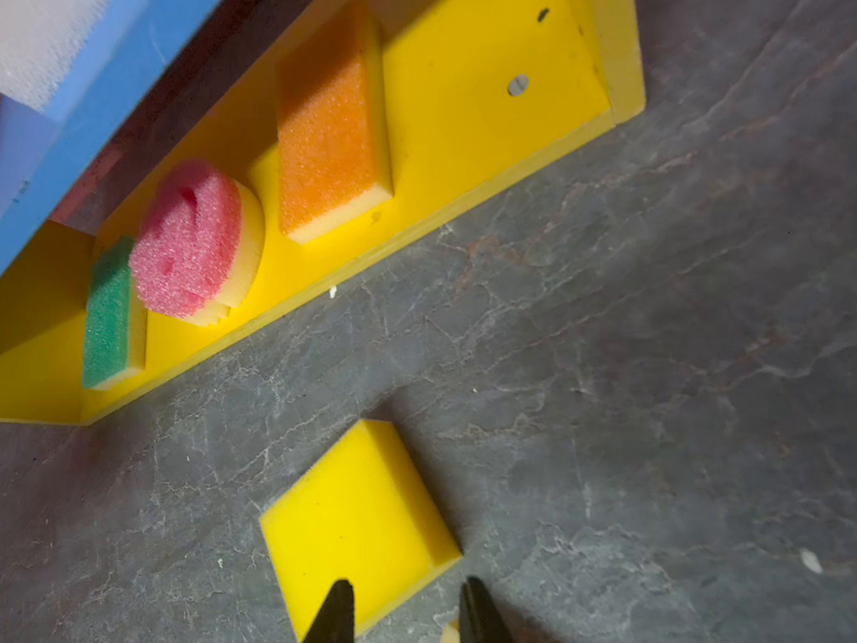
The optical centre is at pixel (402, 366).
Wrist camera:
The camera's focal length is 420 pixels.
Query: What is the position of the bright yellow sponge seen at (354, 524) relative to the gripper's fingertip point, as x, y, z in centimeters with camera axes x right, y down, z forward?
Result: (-1.9, 1.8, 9.6)
